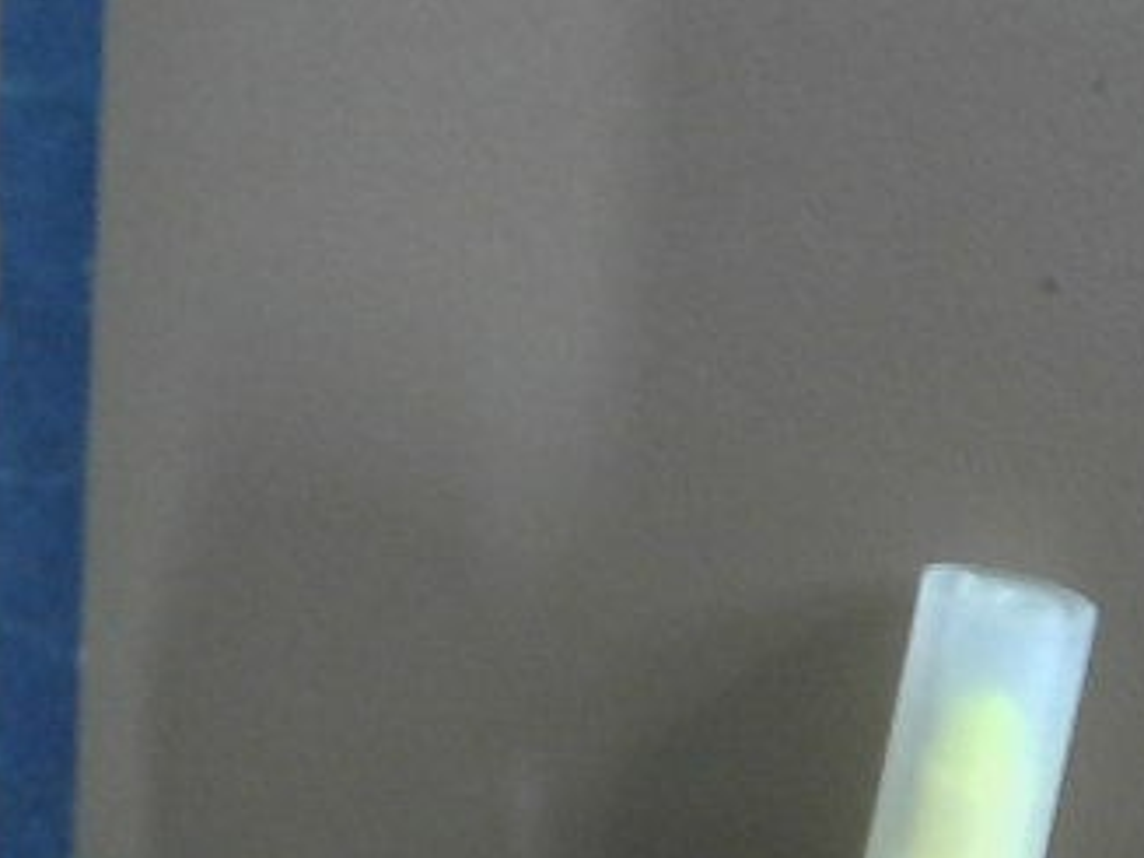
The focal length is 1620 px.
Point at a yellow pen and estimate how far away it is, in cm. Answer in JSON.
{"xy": [998, 642], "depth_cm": 14.4}
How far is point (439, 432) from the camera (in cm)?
15.2
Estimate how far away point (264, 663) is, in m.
0.153
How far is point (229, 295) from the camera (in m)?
0.151
